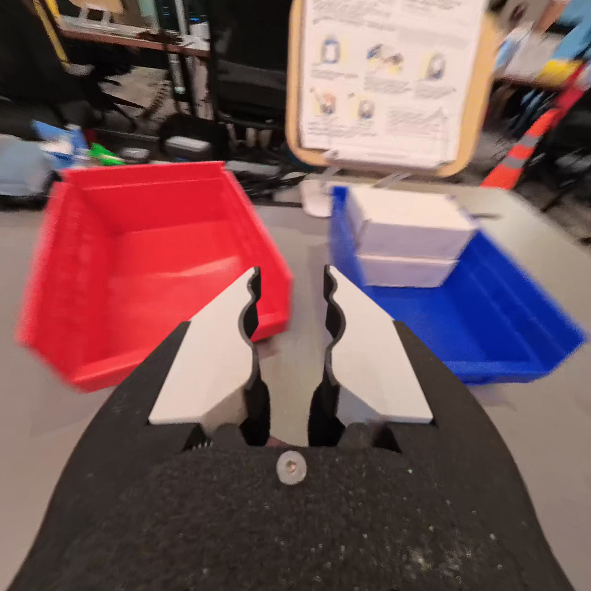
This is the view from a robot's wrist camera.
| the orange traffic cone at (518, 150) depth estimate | 1509 millimetres. |
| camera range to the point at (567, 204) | 2292 millimetres. |
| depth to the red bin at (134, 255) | 385 millimetres. |
